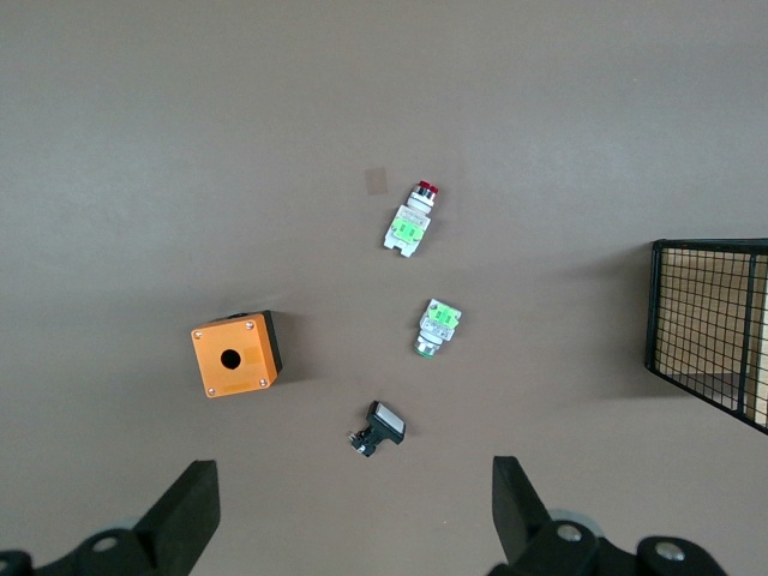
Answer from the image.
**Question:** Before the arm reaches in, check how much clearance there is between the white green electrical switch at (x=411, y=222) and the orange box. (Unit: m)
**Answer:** 0.152 metres

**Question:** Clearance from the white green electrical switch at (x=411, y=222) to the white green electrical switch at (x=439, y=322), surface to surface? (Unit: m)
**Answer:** 0.056 metres

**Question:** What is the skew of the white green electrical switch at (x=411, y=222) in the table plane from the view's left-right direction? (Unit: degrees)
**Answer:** 64 degrees

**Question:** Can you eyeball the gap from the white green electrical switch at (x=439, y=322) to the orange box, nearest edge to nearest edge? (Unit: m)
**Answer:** 0.154 metres

